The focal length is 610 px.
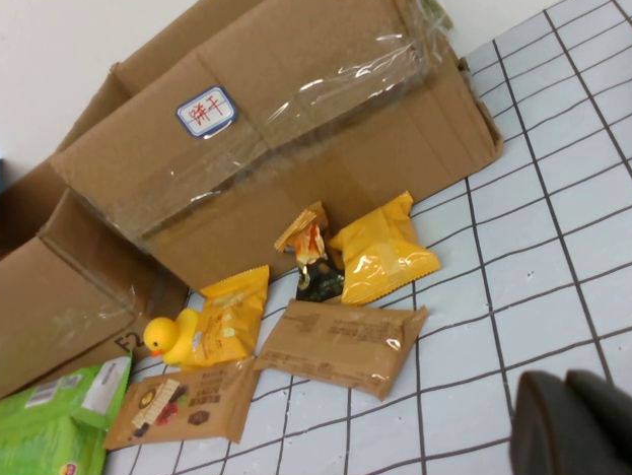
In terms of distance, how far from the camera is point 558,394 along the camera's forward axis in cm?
10.3

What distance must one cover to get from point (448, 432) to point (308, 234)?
18.8 cm

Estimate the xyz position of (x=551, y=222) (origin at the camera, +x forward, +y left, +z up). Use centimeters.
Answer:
(38.8, -14.7, 0.9)

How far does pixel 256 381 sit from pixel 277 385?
2.1 cm

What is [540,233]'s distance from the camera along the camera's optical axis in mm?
387

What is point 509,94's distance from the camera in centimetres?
52.1

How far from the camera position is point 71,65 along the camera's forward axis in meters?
0.64

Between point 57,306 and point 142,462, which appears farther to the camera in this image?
point 57,306

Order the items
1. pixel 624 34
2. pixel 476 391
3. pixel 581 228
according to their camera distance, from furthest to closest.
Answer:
pixel 624 34
pixel 581 228
pixel 476 391

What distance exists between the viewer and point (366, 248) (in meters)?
0.43

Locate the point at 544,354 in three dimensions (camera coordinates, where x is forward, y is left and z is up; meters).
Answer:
(0.324, -0.119, -0.061)

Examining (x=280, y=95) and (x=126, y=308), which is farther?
(x=126, y=308)

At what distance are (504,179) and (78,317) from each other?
356mm

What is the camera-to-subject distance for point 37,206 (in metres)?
0.69

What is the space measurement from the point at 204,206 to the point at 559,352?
267 millimetres

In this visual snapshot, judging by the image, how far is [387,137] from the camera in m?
0.44

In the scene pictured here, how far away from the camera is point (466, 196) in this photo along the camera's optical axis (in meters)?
0.46

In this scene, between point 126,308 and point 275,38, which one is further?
point 126,308

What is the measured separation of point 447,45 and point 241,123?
147mm

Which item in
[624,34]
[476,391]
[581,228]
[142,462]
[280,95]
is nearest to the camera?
[476,391]

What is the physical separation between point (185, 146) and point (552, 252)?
9.85 inches

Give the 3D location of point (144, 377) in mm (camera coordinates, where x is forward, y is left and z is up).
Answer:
(522, 146, -119)

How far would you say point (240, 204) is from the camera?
46.5cm
